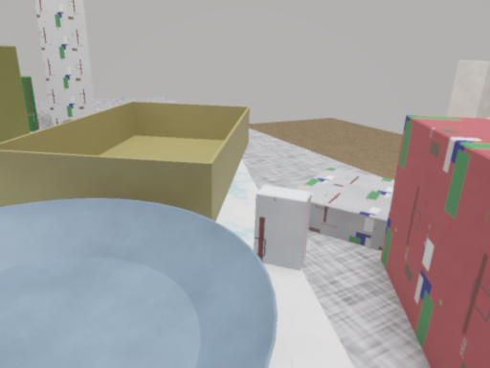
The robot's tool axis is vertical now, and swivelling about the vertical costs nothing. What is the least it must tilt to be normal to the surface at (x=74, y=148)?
About 90°

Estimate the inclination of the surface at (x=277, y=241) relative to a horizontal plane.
About 90°

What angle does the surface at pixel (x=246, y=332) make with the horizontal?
About 41°

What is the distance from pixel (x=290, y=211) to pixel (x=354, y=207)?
About 8.5cm

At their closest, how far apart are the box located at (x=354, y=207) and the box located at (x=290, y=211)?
About 4.8cm

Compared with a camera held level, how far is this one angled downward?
About 20°

